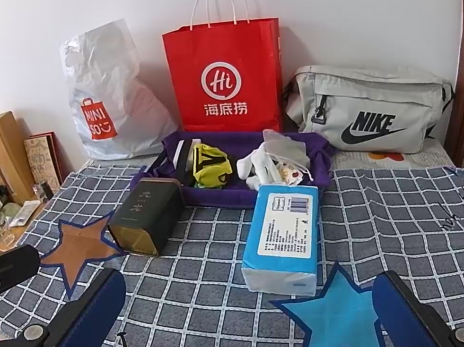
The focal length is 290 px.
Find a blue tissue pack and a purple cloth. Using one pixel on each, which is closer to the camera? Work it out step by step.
Blue tissue pack: pixel (279, 263), depth ≈ 33.1 cm
Purple cloth: pixel (237, 144), depth ≈ 64.4 cm
Comparison: 33.1 < 64.4
Answer: blue tissue pack
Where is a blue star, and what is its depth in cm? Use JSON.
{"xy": [339, 321], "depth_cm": 31.2}
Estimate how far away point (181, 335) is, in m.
0.32
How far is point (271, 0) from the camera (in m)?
0.56
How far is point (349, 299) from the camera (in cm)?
33.4
